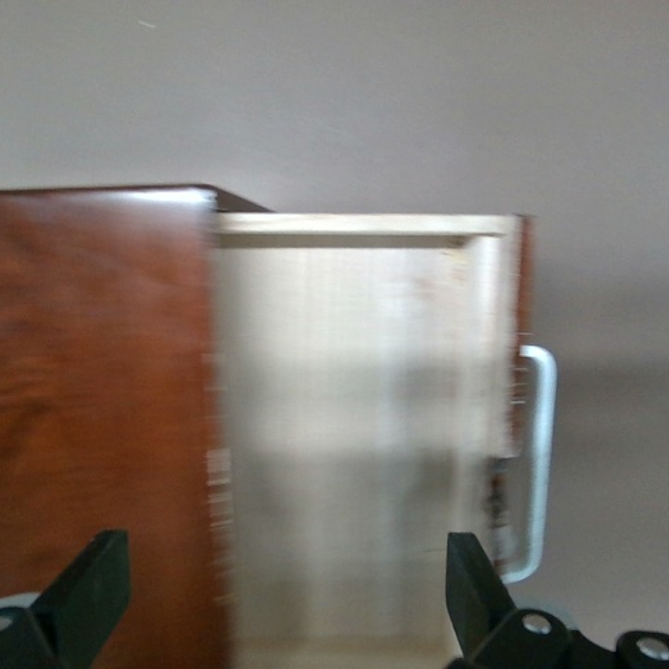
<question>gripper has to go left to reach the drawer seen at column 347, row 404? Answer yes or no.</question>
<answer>No.</answer>
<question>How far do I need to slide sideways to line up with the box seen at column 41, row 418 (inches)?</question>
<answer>Looks like 5.8 in left.</answer>
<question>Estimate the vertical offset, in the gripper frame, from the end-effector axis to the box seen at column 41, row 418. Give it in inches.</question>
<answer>Jog 0.3 in up.</answer>
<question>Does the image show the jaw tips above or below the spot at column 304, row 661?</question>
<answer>In the image, the jaw tips are above the spot at column 304, row 661.</answer>
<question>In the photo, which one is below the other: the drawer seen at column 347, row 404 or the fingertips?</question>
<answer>The fingertips appear below the drawer seen at column 347, row 404 in the photo.</answer>
